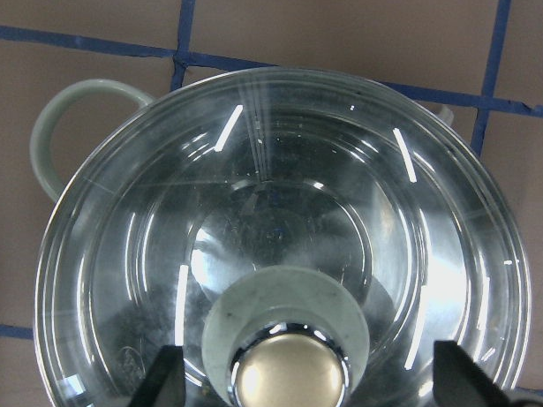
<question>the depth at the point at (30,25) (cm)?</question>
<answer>Its depth is about 30.3 centimeters.</answer>
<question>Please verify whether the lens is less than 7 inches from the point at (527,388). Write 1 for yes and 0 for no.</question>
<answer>0</answer>
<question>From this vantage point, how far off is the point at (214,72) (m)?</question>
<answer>Maybe 0.311 meters.</answer>
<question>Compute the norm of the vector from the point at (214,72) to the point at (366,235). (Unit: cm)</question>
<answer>Somewhere around 16.7 centimeters.</answer>
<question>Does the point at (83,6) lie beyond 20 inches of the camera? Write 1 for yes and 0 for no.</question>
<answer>0</answer>
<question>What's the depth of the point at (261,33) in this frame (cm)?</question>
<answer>Close to 30.7 centimeters.</answer>
